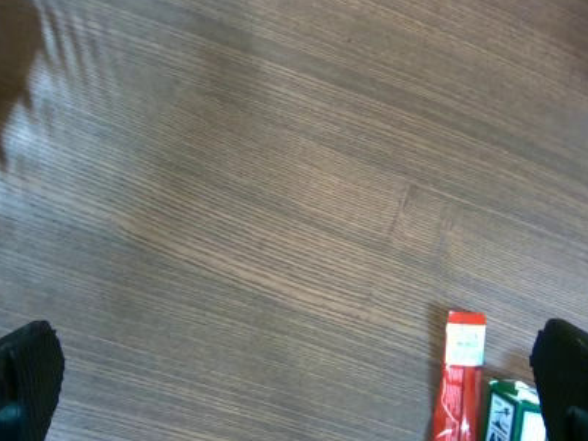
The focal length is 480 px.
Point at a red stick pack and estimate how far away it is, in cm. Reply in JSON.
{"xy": [461, 387], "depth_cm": 29.9}
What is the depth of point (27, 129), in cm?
28.1
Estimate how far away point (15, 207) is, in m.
0.274
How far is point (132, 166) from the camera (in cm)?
28.8
